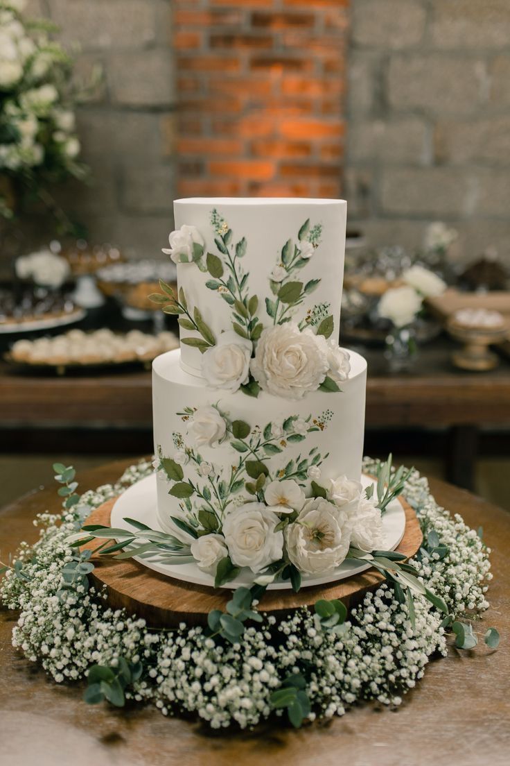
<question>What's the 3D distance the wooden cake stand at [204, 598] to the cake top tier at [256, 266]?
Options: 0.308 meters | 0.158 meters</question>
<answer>0.308 meters</answer>
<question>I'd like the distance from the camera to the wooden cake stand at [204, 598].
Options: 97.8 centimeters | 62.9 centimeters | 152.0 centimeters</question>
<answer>97.8 centimeters</answer>
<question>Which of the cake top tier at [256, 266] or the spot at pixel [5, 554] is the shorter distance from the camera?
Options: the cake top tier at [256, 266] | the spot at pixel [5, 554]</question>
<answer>the cake top tier at [256, 266]</answer>
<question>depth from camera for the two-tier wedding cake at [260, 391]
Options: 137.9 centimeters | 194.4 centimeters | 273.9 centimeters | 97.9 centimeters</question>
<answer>97.9 centimeters</answer>
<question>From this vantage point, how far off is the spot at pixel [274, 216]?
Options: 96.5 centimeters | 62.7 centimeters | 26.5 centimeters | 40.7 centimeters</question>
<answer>96.5 centimeters</answer>
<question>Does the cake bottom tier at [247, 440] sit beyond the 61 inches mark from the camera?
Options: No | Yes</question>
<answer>No</answer>
